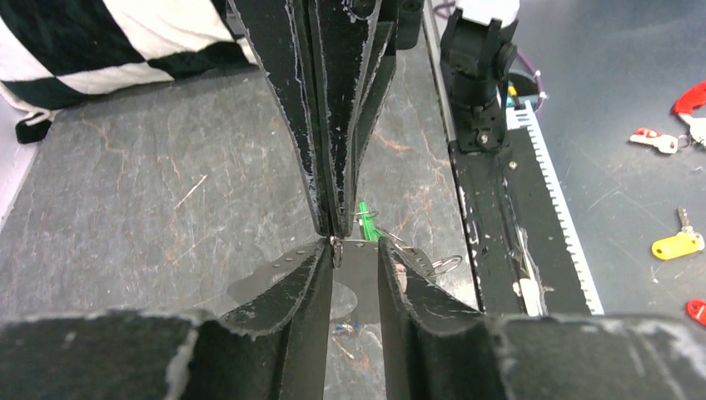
Along the viewing direction, how far away is the point at 57,281? Measure in mm. 505 millimeters from the camera.
I need to know: is the point at 210,150 over 200 millimeters from the camera? True or false? True
Which sits further from the lens, the point at 569,286 or the point at 668,77? The point at 668,77 is more distant.
How far off is the point at 77,289 from whoever took this picture? Measure in mm. The camera is 494 millimeters from the point at 77,289.
